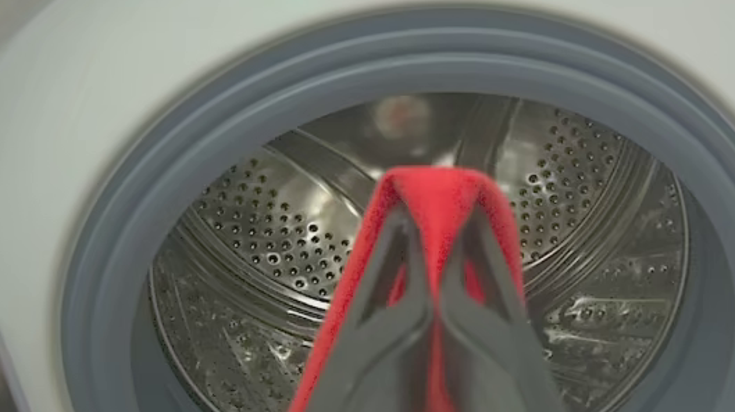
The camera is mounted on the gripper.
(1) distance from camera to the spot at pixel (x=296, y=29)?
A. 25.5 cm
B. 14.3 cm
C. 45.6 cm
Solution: A. 25.5 cm
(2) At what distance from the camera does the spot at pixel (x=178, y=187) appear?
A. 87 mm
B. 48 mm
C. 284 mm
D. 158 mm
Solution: C. 284 mm
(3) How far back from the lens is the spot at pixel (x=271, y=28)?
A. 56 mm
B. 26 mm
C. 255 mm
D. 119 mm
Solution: C. 255 mm
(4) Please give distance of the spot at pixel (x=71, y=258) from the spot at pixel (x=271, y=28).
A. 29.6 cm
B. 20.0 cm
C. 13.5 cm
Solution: C. 13.5 cm
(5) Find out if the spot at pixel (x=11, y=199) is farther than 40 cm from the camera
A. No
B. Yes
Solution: A. No
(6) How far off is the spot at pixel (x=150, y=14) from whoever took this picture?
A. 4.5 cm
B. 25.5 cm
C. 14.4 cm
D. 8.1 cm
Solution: B. 25.5 cm
